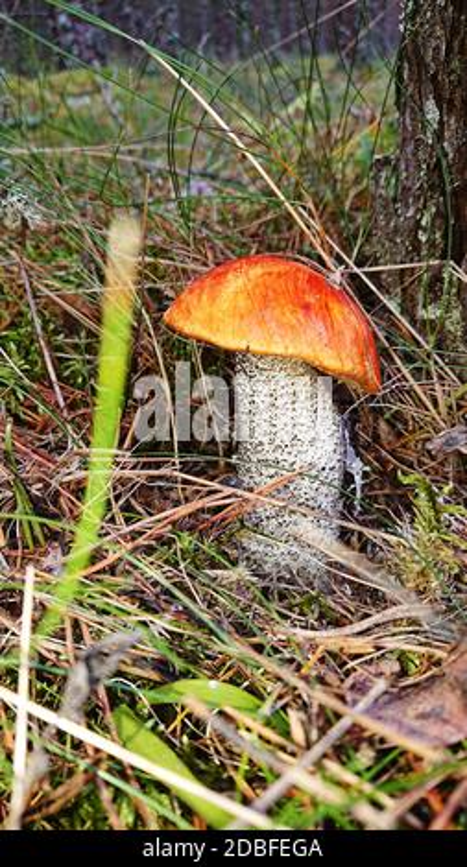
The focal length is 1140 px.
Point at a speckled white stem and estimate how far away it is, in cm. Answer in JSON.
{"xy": [279, 451], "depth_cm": 43.5}
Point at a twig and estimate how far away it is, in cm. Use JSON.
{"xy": [23, 709], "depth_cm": 33.7}
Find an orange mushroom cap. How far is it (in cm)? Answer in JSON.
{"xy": [279, 316], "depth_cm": 39.2}
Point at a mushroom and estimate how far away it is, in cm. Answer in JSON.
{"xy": [283, 395], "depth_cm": 42.9}
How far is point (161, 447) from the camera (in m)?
0.476
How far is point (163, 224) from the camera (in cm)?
56.4
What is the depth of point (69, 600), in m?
0.379
